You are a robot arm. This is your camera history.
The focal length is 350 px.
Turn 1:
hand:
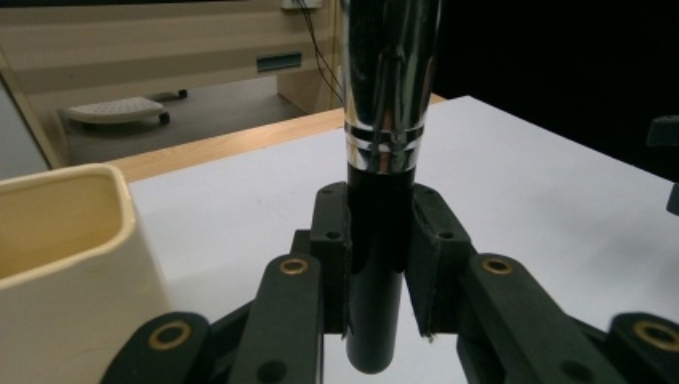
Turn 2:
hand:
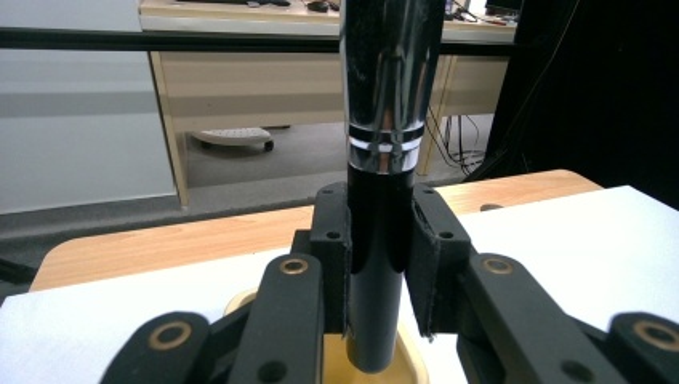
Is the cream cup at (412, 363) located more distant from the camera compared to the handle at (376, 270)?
yes
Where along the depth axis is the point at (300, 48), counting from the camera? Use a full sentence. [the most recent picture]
Seen from the camera, the point at (300, 48) lies at a depth of 97.2 centimetres.
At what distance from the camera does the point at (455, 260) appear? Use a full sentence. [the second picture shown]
The distance from the camera to the point at (455, 260) comes out to 7.6 centimetres.
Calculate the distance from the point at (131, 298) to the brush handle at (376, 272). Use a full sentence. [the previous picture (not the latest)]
A straight line from the point at (131, 298) to the brush handle at (376, 272) would be 14.0 centimetres long.
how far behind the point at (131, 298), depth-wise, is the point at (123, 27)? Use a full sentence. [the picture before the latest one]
The extra depth of the point at (123, 27) over the point at (131, 298) is 95.5 centimetres.
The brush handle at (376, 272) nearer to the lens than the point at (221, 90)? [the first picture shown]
yes
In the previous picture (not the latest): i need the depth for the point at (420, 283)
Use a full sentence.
In camera coordinates, the point at (420, 283) has a depth of 8.5 centimetres.
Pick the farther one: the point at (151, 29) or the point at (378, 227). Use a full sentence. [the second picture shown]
Comparing the point at (378, 227) and the point at (151, 29), the more distant object is the point at (151, 29).
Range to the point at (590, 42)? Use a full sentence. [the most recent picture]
The point at (590, 42) lies at roughly 126.5 centimetres from the camera.
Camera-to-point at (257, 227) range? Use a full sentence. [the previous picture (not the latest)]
Along the camera's viewing axis, the point at (257, 227) is 32.2 centimetres out.
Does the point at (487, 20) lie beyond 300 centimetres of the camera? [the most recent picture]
no
